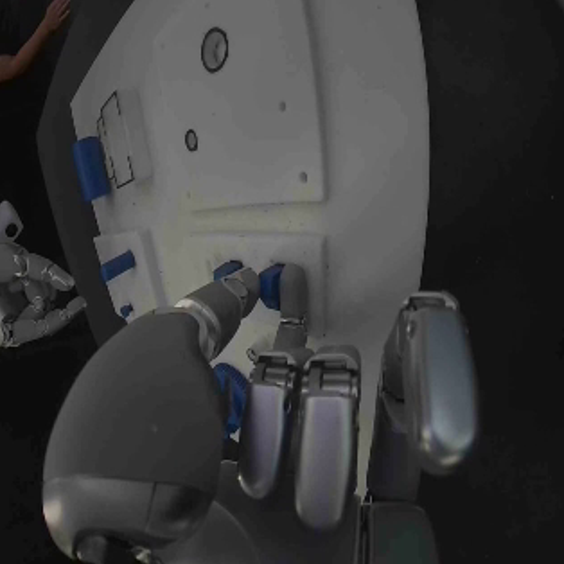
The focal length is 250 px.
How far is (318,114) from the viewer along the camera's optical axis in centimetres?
11.1

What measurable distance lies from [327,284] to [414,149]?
7.3 centimetres

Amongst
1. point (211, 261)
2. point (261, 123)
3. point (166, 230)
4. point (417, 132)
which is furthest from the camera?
point (166, 230)

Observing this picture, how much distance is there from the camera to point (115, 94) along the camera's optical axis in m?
0.16

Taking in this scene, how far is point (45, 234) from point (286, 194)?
28.48 inches

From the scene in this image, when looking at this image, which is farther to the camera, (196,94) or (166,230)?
(166,230)

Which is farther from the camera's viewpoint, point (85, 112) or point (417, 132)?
point (85, 112)

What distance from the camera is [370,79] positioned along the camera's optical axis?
10.0 centimetres

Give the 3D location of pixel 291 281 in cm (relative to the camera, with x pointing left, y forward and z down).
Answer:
(-0.5, 13.2, 0.0)

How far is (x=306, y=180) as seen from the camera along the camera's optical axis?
0.13 meters

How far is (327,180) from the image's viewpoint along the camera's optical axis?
0.12 metres

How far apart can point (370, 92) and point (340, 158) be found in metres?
0.03

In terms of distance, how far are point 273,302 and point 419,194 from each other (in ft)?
0.29

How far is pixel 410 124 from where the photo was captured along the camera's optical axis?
98 mm

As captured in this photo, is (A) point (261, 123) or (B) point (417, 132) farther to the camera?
(A) point (261, 123)

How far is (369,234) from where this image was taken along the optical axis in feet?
0.41

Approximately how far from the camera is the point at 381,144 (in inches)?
4.24

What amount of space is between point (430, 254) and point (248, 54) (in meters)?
0.12

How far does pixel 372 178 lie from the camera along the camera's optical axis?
0.376 feet

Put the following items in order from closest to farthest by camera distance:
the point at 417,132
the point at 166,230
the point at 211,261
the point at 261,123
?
the point at 417,132 < the point at 261,123 < the point at 211,261 < the point at 166,230

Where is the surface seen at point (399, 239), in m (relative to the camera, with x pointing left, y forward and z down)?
(-0.058, 0.116, -0.018)

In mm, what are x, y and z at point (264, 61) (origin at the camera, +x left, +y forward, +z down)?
(5, 112, -92)

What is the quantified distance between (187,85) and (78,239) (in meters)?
0.41
